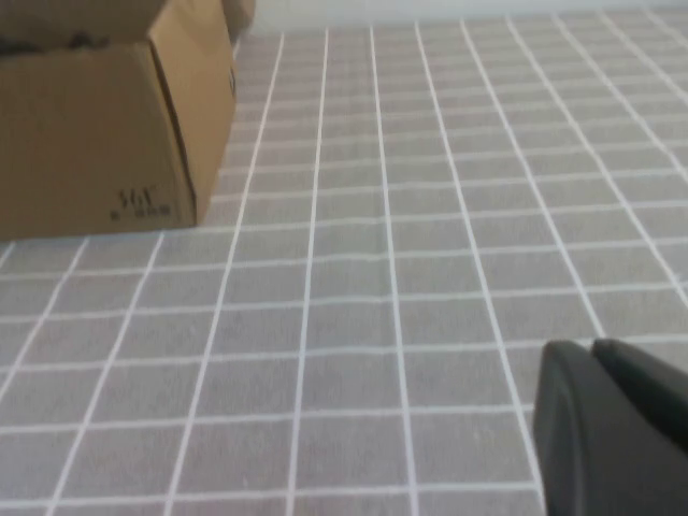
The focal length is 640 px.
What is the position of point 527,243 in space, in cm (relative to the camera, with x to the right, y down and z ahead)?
(11.2, -1.3, 37.7)

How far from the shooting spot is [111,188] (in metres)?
0.394

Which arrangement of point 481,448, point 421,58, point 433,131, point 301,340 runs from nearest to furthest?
point 481,448 → point 301,340 → point 433,131 → point 421,58

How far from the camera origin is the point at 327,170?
46.6cm

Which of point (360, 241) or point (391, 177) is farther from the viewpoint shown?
point (391, 177)

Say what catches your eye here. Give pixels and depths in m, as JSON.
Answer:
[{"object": "box", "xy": [98, 129], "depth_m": 0.368}]

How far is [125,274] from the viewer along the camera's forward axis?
0.383m

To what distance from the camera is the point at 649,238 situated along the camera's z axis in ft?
1.223

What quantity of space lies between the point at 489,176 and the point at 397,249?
10.3 cm

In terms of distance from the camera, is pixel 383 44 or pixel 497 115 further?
pixel 383 44

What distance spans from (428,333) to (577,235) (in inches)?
4.81

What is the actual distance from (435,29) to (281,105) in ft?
0.741

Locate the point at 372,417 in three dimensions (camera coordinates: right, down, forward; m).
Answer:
(0.017, 0.067, 0.284)

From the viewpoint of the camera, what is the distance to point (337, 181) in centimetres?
45.2

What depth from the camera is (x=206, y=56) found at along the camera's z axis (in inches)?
18.08

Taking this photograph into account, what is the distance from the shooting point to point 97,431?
11.41 inches

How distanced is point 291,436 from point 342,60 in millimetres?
457

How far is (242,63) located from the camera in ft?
2.152
